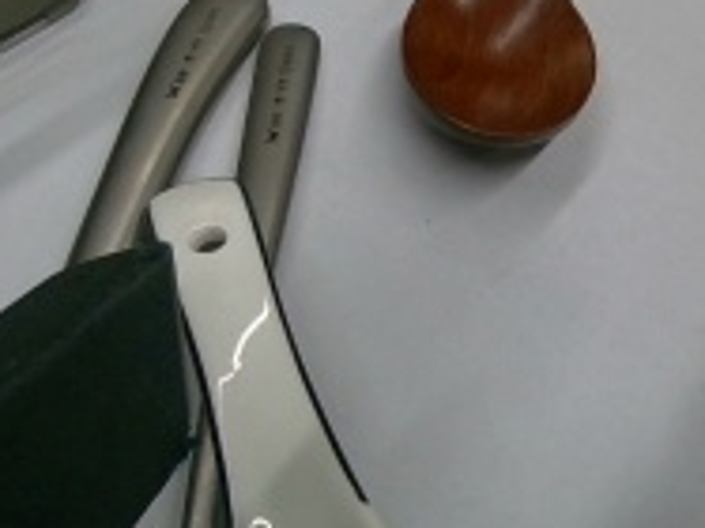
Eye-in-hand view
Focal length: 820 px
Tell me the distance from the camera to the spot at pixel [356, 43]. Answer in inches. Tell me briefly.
7.5 inches or so.
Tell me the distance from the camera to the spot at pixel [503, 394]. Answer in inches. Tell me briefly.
5.5 inches or so.
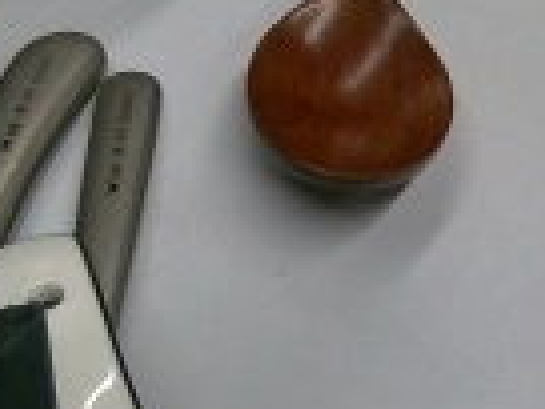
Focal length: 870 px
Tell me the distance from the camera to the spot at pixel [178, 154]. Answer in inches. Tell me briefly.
7.2 inches or so.
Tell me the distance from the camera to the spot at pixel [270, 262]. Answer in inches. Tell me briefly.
6.5 inches or so.
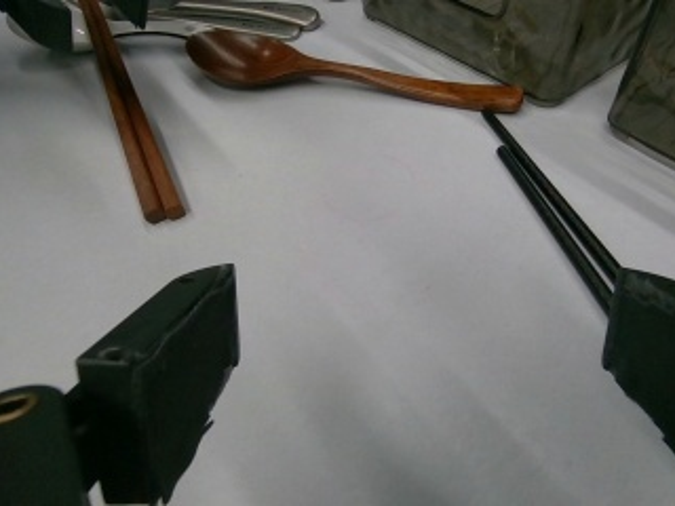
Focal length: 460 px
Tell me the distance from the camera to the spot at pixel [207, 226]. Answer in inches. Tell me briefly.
7.6 inches or so.
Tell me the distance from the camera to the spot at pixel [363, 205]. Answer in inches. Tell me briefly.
7.4 inches or so.
